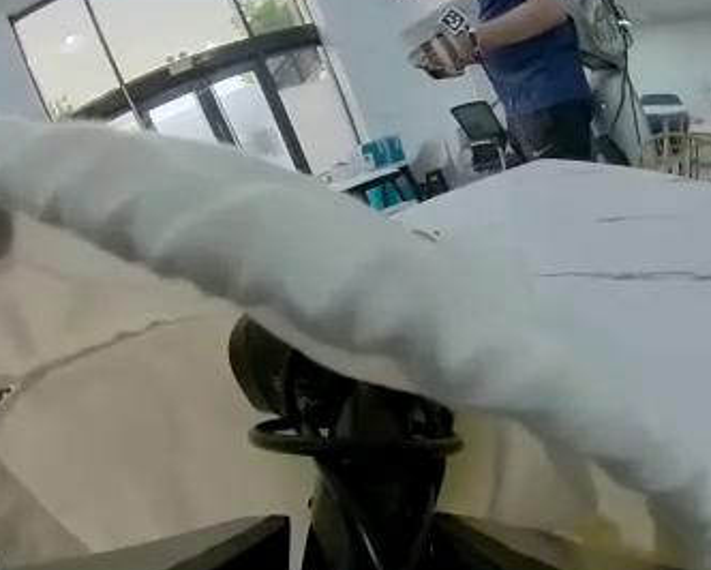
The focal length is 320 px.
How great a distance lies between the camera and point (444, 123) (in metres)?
4.935

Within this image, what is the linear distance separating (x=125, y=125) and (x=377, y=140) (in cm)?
295.7

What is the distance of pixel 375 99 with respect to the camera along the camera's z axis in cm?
446.0

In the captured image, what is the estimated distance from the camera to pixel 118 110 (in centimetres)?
325.5

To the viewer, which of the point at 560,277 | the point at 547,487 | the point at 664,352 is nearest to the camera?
the point at 547,487

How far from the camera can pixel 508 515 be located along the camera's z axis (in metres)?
0.105

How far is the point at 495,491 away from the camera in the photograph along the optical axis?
4.60 inches

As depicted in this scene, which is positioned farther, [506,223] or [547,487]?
[506,223]

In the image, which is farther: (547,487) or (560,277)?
(560,277)

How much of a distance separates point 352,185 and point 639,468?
1.567 meters

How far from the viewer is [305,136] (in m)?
4.404

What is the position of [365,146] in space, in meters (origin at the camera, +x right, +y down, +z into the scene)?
(0.102, -1.548, 3.604)

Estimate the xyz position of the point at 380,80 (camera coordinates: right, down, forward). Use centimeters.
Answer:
(33.3, -293.7, 442.3)

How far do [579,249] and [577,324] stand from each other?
0.375ft

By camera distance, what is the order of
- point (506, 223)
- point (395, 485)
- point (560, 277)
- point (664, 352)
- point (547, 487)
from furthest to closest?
point (506, 223) → point (560, 277) → point (664, 352) → point (547, 487) → point (395, 485)

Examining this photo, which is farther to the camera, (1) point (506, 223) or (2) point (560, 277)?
(1) point (506, 223)

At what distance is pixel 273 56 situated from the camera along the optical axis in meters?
3.958

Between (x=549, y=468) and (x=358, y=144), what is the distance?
202.75 inches

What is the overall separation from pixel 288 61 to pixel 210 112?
1.244 meters

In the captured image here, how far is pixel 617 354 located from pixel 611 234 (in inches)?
6.88

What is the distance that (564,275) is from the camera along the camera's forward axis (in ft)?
0.790

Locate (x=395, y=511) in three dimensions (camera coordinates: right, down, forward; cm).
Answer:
(1.2, 6.7, 8.2)

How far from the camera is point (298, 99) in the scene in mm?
4268
